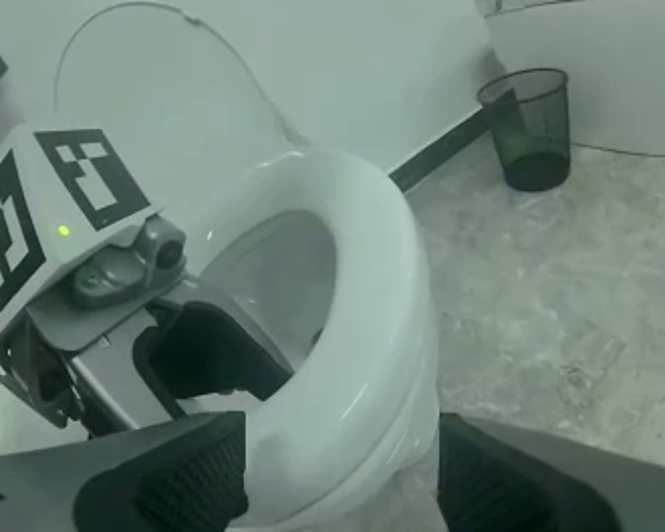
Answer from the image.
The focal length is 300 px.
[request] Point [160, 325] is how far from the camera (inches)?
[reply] 6.0 in
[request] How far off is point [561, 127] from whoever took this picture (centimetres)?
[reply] 59.1 cm
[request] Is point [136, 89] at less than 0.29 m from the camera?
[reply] no
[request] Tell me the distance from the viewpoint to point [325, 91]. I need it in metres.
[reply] 0.800 m
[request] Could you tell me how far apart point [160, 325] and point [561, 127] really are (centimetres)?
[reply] 85.6 cm
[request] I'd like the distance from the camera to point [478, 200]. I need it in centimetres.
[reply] 81.3 cm
